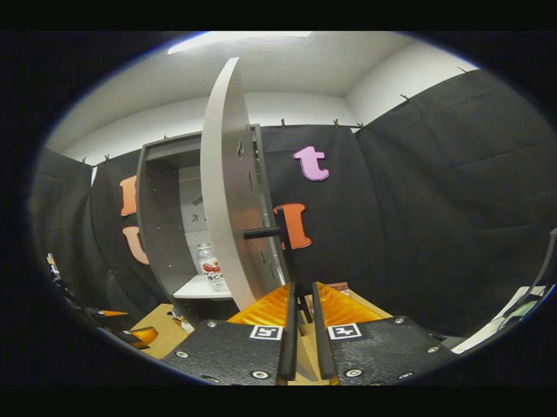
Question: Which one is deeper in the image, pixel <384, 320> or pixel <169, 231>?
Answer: That's pixel <169, 231>.

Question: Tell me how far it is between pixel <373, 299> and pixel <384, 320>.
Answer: About 113.4 centimetres, straight-line.

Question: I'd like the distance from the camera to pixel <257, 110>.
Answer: It's 140.6 centimetres away.

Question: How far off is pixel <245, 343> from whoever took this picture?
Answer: I'd say 5.4 centimetres.

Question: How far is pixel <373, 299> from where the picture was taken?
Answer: Its depth is about 88.3 centimetres.

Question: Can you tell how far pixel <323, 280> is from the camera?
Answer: It's 89.1 centimetres away.

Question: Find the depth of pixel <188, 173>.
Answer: Somewhere near 80.8 centimetres.

